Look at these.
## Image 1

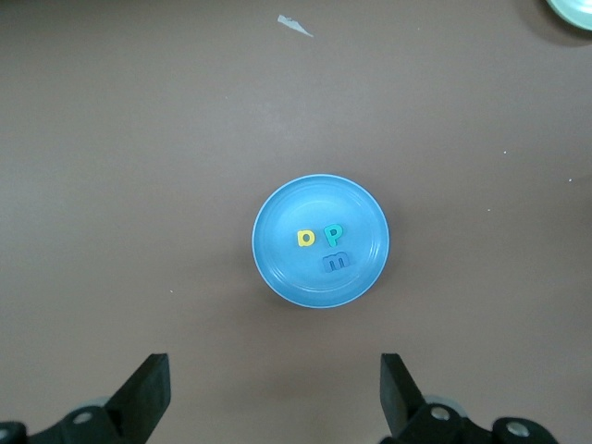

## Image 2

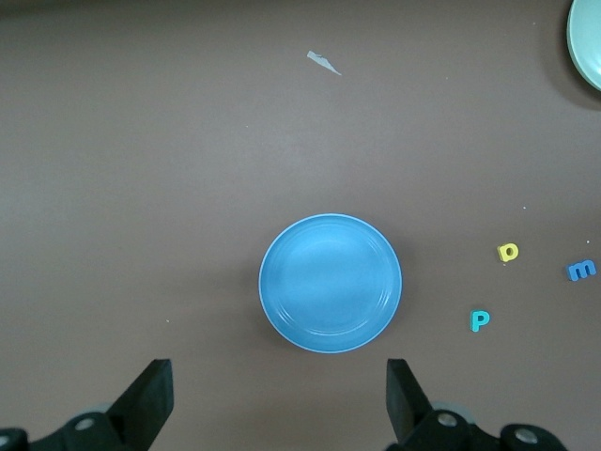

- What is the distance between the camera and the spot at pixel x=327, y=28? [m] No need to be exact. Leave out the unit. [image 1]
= 0.49
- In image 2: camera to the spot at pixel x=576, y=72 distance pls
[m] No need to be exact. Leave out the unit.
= 0.50
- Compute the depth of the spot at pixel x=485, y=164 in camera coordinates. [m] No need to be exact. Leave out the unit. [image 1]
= 0.52
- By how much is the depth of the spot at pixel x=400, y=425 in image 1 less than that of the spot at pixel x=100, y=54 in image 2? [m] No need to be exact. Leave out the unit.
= 0.37
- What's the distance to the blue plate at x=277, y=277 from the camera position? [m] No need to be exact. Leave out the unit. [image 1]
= 0.53
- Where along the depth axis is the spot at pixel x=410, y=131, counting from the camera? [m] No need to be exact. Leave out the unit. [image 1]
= 0.52
